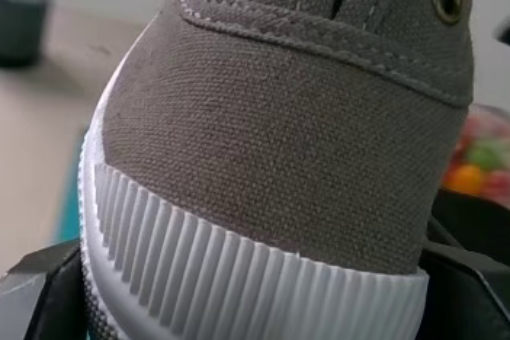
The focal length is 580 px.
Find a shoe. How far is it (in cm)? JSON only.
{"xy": [276, 125], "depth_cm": 7.2}
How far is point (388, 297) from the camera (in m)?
0.075
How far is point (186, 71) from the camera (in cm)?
7.8
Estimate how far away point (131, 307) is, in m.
0.077
